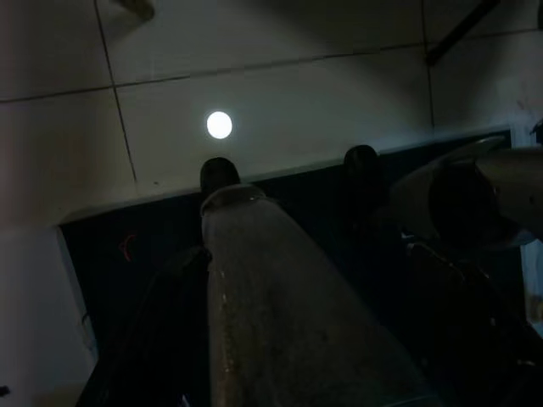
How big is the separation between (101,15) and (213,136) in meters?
0.247

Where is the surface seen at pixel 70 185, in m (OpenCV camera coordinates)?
(-0.330, -0.030, 0.558)

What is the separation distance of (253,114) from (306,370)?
53.5 cm

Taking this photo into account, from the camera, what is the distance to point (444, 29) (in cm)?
62.8

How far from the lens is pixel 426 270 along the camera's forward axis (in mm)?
96

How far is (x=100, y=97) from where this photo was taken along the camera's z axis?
0.552m

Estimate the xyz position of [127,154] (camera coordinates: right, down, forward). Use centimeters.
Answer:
(-24.2, -8.1, 57.0)

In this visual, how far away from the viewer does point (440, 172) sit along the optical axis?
35.6cm

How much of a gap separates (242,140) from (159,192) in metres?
0.166

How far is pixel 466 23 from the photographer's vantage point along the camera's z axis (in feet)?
1.978

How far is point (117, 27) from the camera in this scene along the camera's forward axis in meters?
0.538

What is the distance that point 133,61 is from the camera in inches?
21.69

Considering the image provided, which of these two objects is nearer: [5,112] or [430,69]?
[5,112]

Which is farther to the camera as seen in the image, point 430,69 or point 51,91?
point 430,69

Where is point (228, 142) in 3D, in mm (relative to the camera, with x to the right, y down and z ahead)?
(-78, -104, 596)

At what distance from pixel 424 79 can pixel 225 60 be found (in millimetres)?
367

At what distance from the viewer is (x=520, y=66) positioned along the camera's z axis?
668mm

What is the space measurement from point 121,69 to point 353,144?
0.413m

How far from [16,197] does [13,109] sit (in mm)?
135

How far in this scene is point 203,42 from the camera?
564 millimetres
